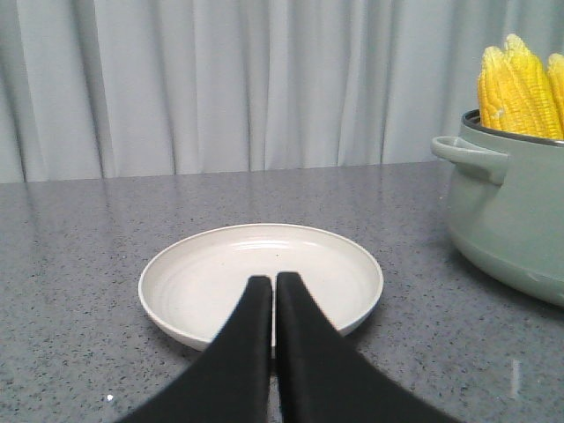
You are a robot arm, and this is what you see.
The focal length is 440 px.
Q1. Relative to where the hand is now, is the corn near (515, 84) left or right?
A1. Right.

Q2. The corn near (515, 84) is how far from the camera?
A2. 407 millimetres.

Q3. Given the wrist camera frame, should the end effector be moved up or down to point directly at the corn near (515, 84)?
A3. Up.

